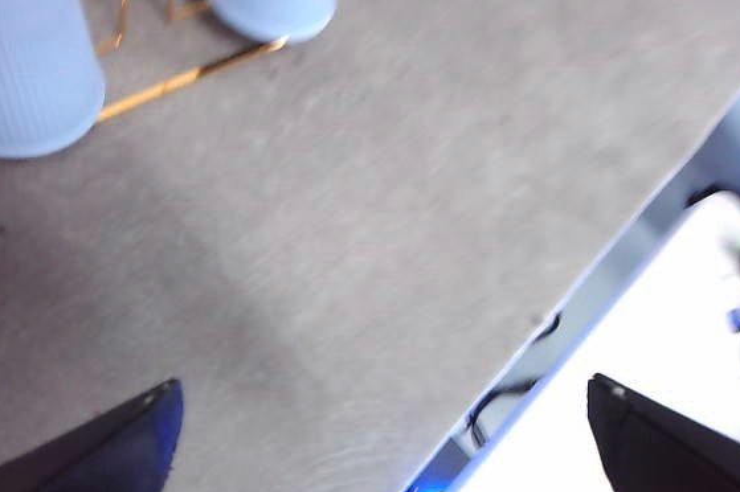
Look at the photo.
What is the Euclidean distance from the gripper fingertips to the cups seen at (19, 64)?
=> around 8.8in
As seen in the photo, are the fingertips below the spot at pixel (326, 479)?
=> no
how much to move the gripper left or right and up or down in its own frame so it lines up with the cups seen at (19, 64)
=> left: 6.0in; up: 2.6in
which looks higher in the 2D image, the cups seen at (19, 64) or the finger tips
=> the cups seen at (19, 64)
